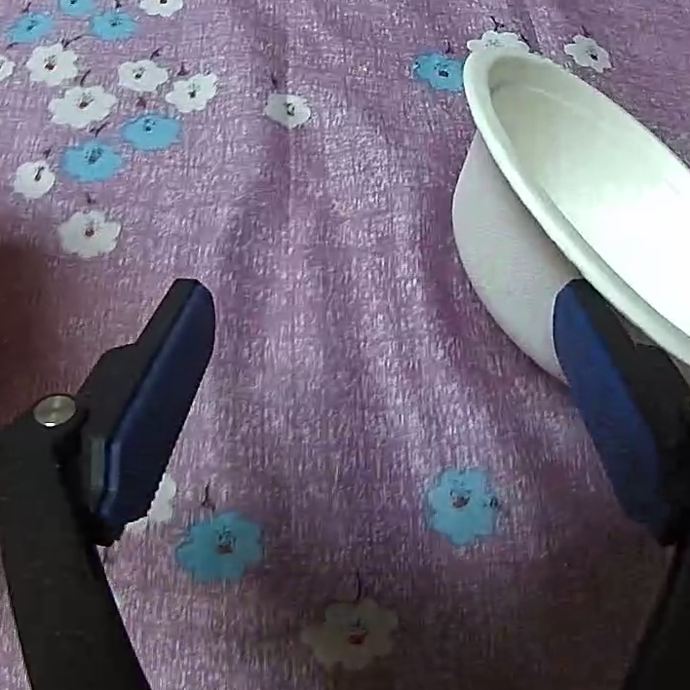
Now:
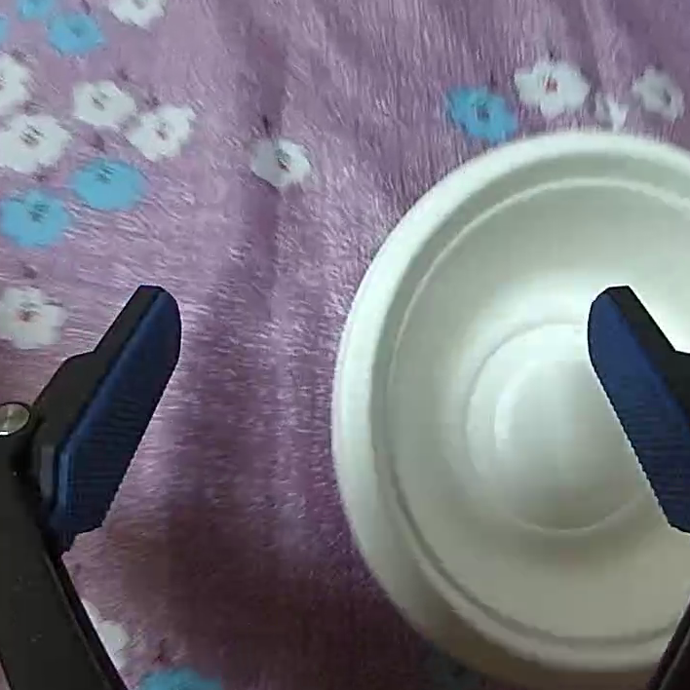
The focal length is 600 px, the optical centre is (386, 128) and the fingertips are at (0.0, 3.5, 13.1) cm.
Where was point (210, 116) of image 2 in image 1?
[230, 79]
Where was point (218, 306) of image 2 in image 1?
[248, 209]
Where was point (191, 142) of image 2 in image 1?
[216, 98]
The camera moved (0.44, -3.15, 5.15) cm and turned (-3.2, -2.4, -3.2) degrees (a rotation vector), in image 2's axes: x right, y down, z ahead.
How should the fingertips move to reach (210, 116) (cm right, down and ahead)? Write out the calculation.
In image 1: (230, 79)
Lens distortion: small
Corrected for the turn = (230, 79) rotated by (3.2, 2.4, 3.2) degrees = (260, 38)
Disparity in y = 38 − 116 = -78 px
Pixels from centre = 38 − 128 = -90 px
Depth = (focal length × move down − pixels from centre × move ahead) ÷ disparity = (600 × (-3.15) − (-90) × 5.15) ÷ (-78) = (-1890 − (-463.5)) ÷ (-78) = -1426.5 ÷ (-78) = 18.3 cm
Right of the camera = (x − centre x) × depth ÷ focal length = (210 − 386) × 18.3 ÷ 600 = -5.4 cm
Down from the camera = (y − centre y) × depth ÷ focal length = (116 − 128) × 18.3 ÷ 600 = -0.4 cm
From the fingertips = (right, down, depth) − fingertips = (-5.4, -0.4, 18.3) − (0.0, 3.5, 13.1) = (-5.4, -3.9, 5.2) cm
Between the fingers? no
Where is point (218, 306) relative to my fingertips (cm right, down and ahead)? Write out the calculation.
In image 1: (248, 209)
Lens distortion: large, but it mostly cancels out here
Corrected for the turn = (248, 209) rotated by (3.2, 2.4, 3.2) degrees = (272, 168)
Disparity in y = 168 − 306 = -138 px
Pixels from centre = 168 − 128 = 40 px
Depth = (focal length × move down − pixels from centre × move ahead) ÷ disparity = (600 × (-3.15) − 40 × 5.15) ÷ (-138) = (-1890 − 206) ÷ (-138) = -2096 ÷ (-138) = 15.2 cm
Right of the camera ≈ -4.5 cm
Down from the camera ≈ 4.8 cm
From the fingertips = (right, down, depth) − fingertips = (-4.5, 4.8, 15.2) − (0.0, 3.5, 13.1) = (-4.5, 1.3, 2.1) cm
Between the fingers? no
